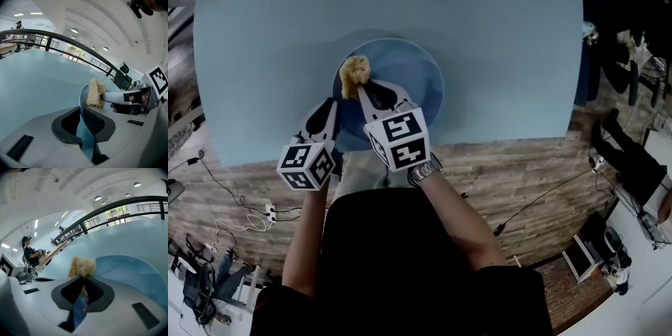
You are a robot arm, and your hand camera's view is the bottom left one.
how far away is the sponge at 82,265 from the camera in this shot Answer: Approx. 4.4 in
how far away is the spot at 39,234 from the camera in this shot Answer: Approx. 155.1 in
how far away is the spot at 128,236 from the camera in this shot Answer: Approx. 8.4 in
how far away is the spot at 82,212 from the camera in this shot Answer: Approx. 163.6 in
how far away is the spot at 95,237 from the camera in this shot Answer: Approx. 16.5 in
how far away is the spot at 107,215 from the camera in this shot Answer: Approx. 194.9 in
